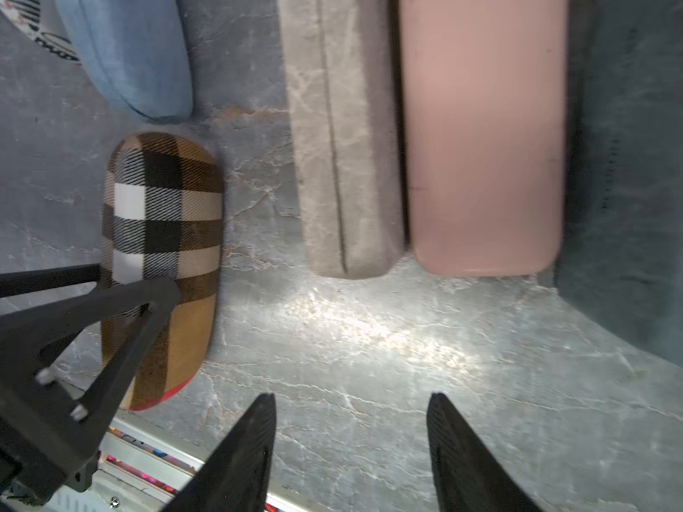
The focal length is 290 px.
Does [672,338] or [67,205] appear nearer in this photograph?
[672,338]

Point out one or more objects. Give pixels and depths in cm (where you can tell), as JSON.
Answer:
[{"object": "blue denim case", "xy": [132, 53], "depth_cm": 13.9}, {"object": "pink case", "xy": [482, 132], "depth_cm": 12.6}, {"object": "plaid glasses case", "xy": [163, 248]}, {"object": "grey case", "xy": [340, 146], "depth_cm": 10.8}, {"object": "teal case", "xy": [668, 178], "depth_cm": 9.4}]

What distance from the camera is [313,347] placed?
199 millimetres

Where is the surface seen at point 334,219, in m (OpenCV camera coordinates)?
(-0.003, -0.014, 0.113)

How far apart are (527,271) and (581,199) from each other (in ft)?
0.146

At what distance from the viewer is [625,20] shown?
115 mm

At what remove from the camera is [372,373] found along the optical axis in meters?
0.191

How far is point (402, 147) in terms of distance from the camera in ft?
0.478

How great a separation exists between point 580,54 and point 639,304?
0.377 ft

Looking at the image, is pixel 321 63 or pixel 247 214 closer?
pixel 321 63

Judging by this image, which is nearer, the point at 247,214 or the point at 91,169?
the point at 247,214

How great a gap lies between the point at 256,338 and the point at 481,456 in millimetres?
170

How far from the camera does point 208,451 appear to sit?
0.239m

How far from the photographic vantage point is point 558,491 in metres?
0.174

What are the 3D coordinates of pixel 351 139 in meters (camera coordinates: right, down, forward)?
(0.004, -0.041, 0.107)

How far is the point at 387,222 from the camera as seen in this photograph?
116 millimetres

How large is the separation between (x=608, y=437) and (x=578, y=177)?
139mm

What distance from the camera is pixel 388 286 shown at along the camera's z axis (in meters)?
0.180
